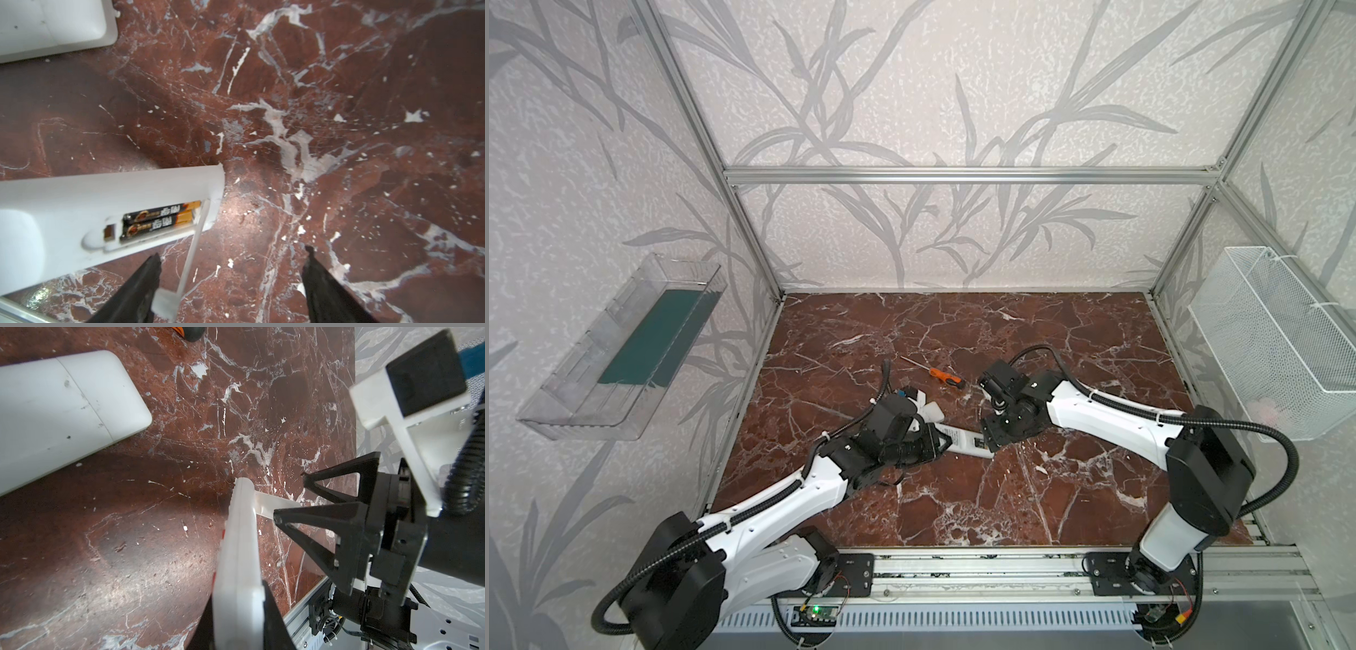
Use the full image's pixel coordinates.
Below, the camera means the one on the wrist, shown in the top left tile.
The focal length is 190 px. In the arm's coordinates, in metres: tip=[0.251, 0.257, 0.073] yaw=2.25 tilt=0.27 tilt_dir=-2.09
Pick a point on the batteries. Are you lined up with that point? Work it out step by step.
Batteries: pixel (161, 219)
Where the gripper would land: (234, 203)
Gap right in the picture ≈ -0.040 m
Gap up in the picture ≈ 0.013 m (measured in the arm's xy plane; from this camera angle, the point appears below the landing spot)
Picture right, in the arm's axes = (cos(yaw), sin(yaw)) = (cos(2.25), sin(2.25)) = (-0.628, 0.778)
Picture up, in the arm's axes = (-sin(yaw), cos(yaw)) = (-0.778, -0.628)
Move = gap right × picture right + gap up × picture up = -0.040 × (-0.628, 0.778) + 0.013 × (-0.778, -0.628) = (0.015, -0.039) m
Goal = tip + move = (0.251, 0.257) + (0.015, -0.039) = (0.266, 0.218) m
Length of the move = √(0.015² + (-0.039)²) = 0.042 m
Lined up (within 0.02 m)? 0.042 ≥ 0.02, so no
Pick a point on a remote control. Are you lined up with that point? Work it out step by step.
Remote control: pixel (52, 196)
Where the gripper would land: (234, 203)
Gap right in the picture ≈ -0.070 m
Gap up in the picture ≈ 0.039 m
Picture right, in the arm's axes = (cos(yaw), sin(yaw)) = (cos(2.25), sin(2.25)) = (-0.628, 0.778)
Picture up, in the arm's axes = (-sin(yaw), cos(yaw)) = (-0.778, -0.628)
Move = gap right × picture right + gap up × picture up = -0.070 × (-0.628, 0.778) + 0.039 × (-0.778, -0.628) = (0.014, -0.079) m
Goal = tip + move = (0.251, 0.257) + (0.014, -0.079) = (0.265, 0.178) m
Length of the move = √(0.014² + (-0.079)²) = 0.080 m
Lined up (within 0.02 m)? 0.080 ≥ 0.02, so no
